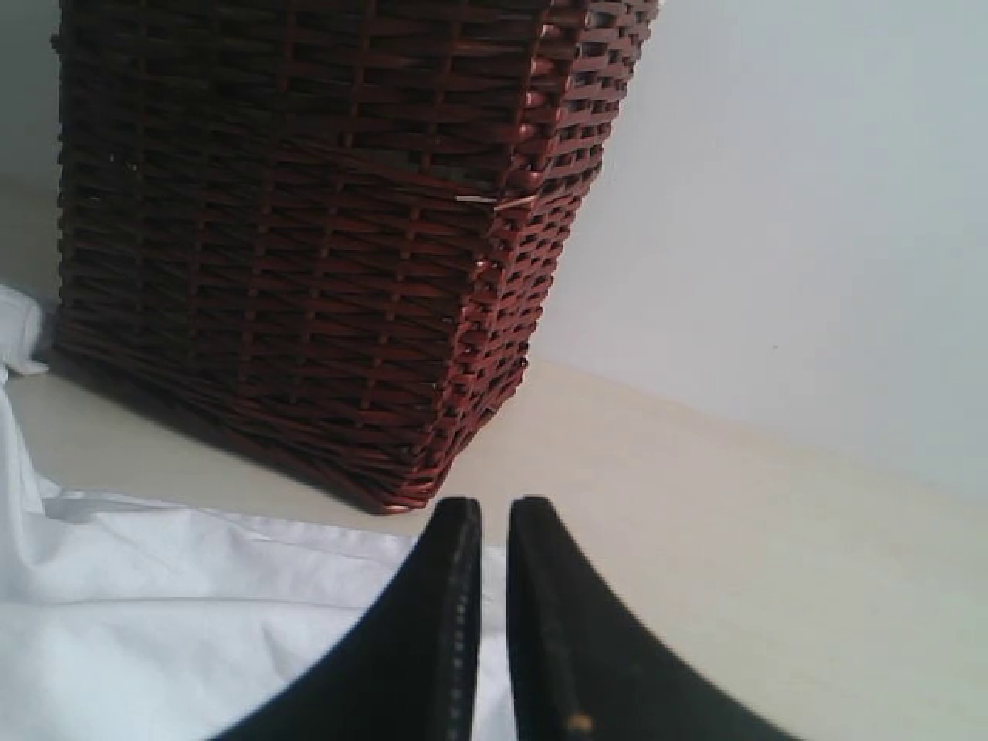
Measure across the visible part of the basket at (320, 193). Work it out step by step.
True span ≈ 31.2 cm
Opposite edges: (62, 255), (558, 255)
Span in pixels = 558 - 62 = 496 px
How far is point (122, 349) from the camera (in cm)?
48.3
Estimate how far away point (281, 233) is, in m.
0.411
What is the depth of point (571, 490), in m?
0.524
